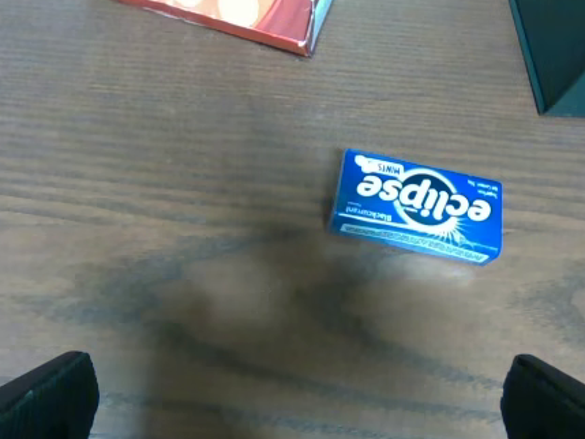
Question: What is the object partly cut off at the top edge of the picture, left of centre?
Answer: It is part of a red box with lighter shapes printed on it.

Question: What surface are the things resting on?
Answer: A brown wood-grain surface

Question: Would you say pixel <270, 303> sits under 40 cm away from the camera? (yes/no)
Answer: yes

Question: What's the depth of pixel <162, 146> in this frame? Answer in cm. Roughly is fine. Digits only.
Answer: 23

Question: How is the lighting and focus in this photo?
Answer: Soft, even lighting and slightly soft focus

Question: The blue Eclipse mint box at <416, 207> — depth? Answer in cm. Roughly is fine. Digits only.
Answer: 20

